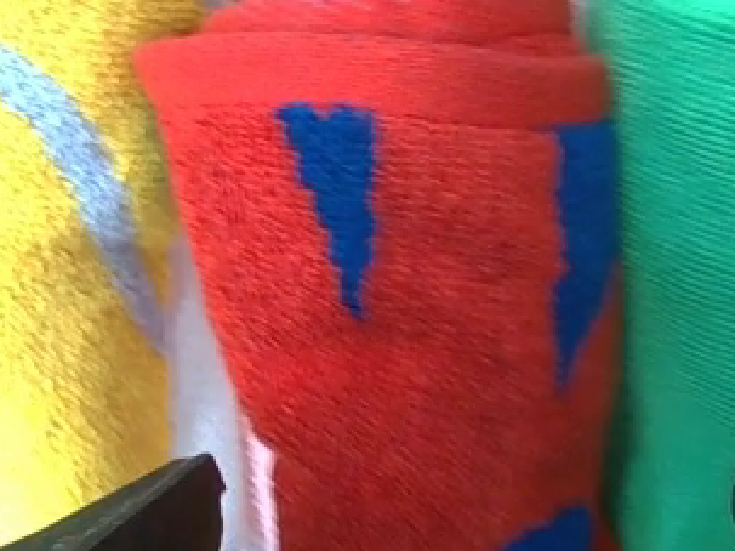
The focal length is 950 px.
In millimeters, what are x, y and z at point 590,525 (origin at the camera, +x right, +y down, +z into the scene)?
(37, 41, 151)

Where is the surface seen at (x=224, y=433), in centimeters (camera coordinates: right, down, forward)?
(-2.7, 3.1, 18.9)

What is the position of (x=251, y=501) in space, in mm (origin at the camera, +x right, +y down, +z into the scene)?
(-23, 46, 195)

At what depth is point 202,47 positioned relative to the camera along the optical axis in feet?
0.421

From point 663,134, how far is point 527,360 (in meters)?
0.038

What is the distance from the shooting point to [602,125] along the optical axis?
0.134 meters

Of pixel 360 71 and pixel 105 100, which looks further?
pixel 105 100

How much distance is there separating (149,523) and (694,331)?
8.4cm

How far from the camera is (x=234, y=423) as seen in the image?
18.8 cm

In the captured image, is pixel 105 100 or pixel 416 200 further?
pixel 105 100

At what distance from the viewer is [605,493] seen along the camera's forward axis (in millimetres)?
162

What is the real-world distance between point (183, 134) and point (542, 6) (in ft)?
0.169

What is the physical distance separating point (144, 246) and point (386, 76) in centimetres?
5.8

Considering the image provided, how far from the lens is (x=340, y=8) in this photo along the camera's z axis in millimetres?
126

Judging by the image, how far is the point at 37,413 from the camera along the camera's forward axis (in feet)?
0.538

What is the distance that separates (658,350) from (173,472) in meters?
0.076

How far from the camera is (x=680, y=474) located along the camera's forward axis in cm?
15.2

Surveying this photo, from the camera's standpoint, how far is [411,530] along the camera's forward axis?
0.444ft

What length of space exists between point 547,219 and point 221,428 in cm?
8.8

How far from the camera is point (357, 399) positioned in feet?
0.432
